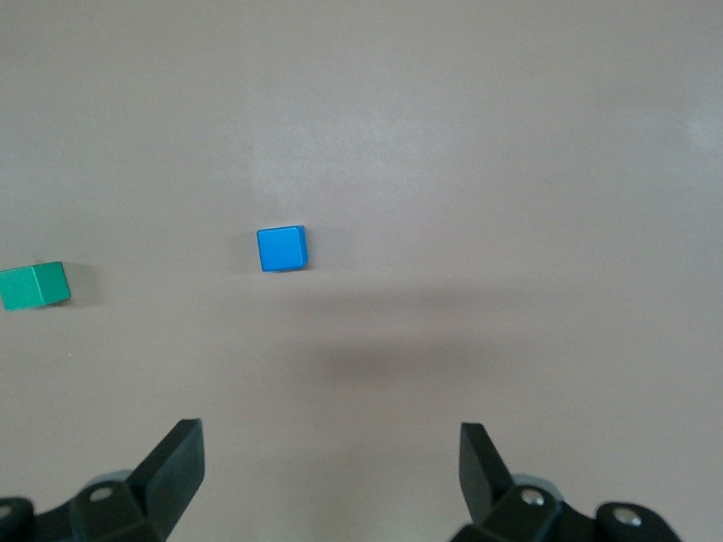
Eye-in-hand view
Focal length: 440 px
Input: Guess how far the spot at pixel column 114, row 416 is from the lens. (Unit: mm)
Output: 596 mm
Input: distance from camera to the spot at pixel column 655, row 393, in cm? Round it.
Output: 58 cm
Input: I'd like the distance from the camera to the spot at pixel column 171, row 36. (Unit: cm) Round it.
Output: 53 cm
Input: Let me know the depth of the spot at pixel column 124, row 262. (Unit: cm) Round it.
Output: 57 cm
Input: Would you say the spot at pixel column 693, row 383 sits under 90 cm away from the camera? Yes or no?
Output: Yes
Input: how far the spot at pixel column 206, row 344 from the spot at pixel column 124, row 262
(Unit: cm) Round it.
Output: 15 cm
